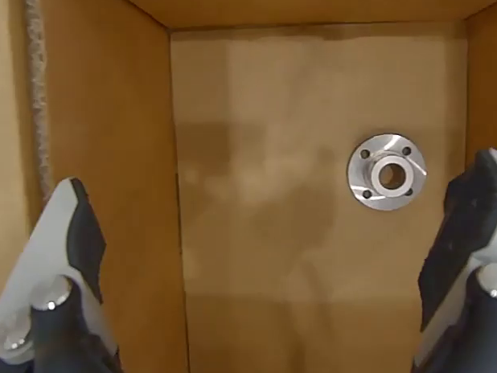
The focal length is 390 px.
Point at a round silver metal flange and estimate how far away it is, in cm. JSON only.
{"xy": [388, 165], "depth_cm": 28.1}
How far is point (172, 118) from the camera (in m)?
0.286
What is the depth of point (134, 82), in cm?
22.1
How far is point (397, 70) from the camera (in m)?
0.275
